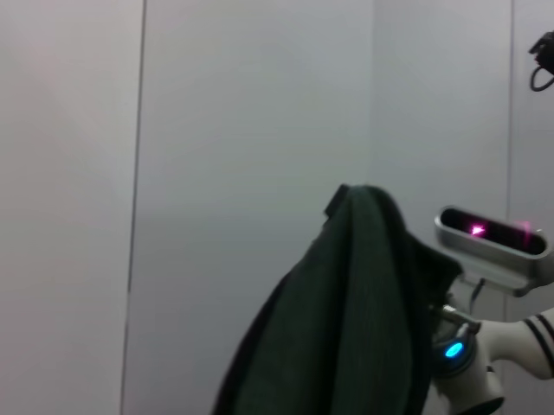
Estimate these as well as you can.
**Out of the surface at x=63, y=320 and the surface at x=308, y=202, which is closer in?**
surface at x=63, y=320

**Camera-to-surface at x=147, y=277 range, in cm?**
81.3

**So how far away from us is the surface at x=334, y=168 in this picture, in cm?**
83.1

